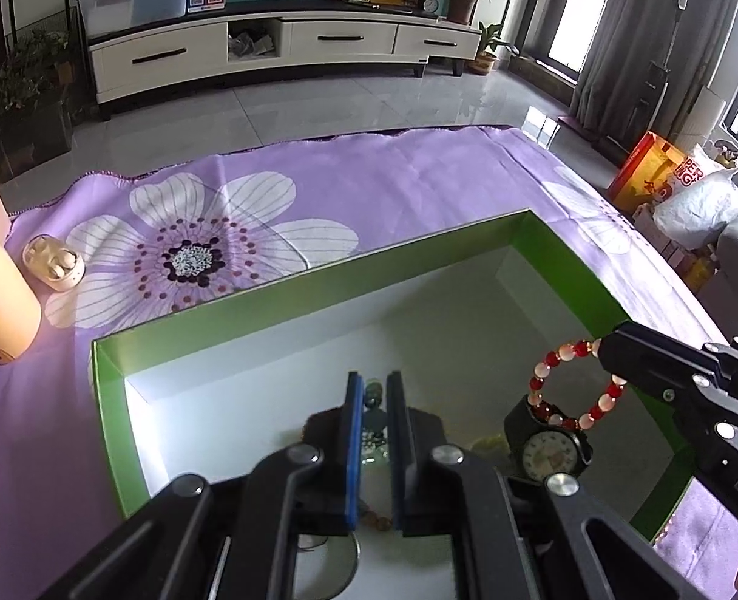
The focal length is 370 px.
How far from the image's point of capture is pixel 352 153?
0.385m

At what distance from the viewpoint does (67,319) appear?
21.2 cm

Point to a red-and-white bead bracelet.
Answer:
(576,382)

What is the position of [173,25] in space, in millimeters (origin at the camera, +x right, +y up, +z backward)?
(-788, 1086, -1030)

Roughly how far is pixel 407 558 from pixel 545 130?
2103 millimetres

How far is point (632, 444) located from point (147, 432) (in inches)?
12.20

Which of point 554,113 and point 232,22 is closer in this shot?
point 232,22

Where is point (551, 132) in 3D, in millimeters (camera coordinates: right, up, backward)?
(1009, 917, -1725)

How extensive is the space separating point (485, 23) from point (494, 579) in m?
2.779

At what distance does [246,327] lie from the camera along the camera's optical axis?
0.600ft

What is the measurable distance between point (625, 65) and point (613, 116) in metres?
0.335

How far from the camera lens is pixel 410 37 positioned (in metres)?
1.584

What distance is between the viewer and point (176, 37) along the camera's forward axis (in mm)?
1088

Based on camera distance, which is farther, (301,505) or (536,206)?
(536,206)

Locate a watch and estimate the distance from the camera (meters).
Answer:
(548,449), 0.155 meters

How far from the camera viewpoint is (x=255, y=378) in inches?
8.40

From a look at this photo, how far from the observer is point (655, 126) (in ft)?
4.618

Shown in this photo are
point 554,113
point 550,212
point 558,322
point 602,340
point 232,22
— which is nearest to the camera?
point 602,340

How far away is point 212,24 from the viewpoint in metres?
1.122
